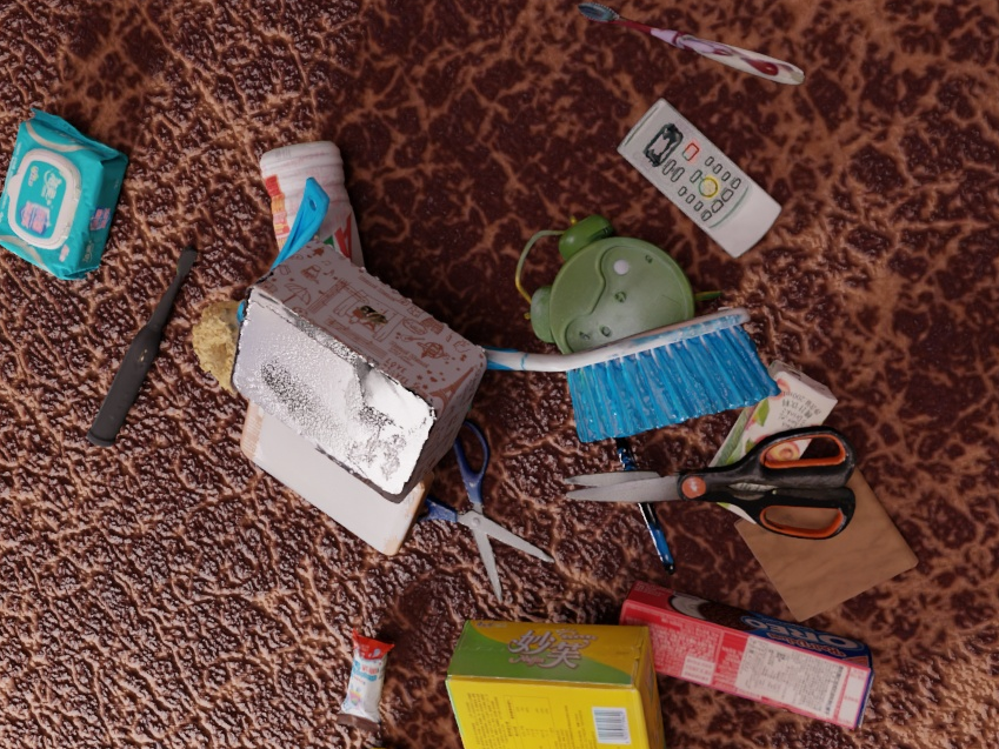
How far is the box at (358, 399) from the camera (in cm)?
88.4
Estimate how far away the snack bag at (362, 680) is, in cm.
100.0
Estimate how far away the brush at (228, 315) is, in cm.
90.0
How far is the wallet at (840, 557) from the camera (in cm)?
88.5
